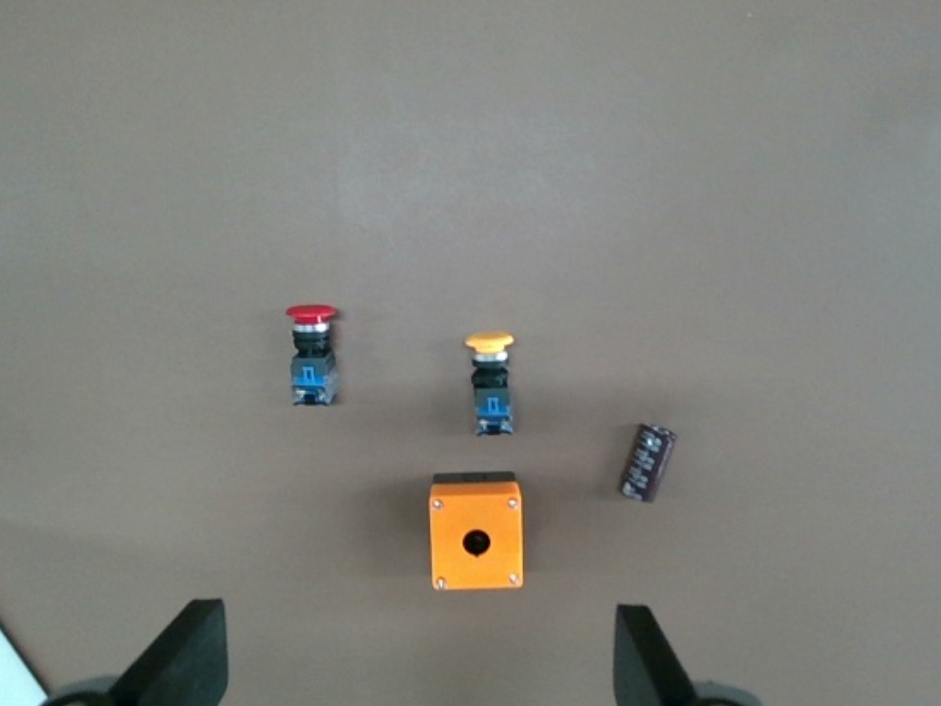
Would a gripper entering from the left border of the photo reach the red-capped button located at (307,316) sooner than one entering from the right border? Answer: yes
Are both of these false from the camera's view: 'the red-capped button located at (307,316) is left of the gripper' and 'the gripper is right of the red-capped button located at (307,316)'? Answer: no
